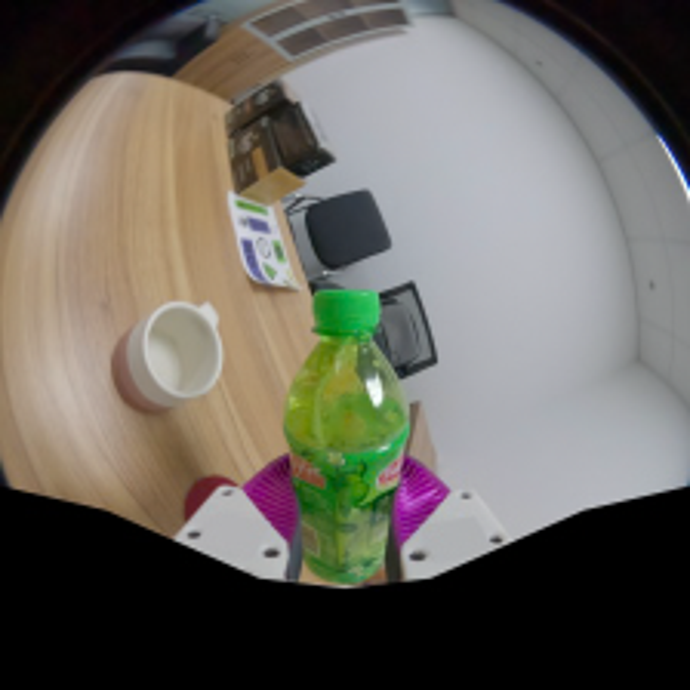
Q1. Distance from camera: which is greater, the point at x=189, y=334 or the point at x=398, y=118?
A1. point at x=398, y=118

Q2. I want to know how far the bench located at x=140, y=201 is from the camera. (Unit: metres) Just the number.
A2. 0.203

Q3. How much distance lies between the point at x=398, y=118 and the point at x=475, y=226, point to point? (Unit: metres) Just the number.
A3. 0.859

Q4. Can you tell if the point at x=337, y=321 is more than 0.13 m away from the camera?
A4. no

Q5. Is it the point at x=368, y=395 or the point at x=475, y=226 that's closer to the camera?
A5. point at x=368, y=395

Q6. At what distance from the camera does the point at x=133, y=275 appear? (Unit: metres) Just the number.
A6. 0.198

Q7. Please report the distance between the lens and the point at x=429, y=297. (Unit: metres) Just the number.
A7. 1.478

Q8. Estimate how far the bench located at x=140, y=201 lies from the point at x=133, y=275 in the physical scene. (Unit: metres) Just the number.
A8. 0.099

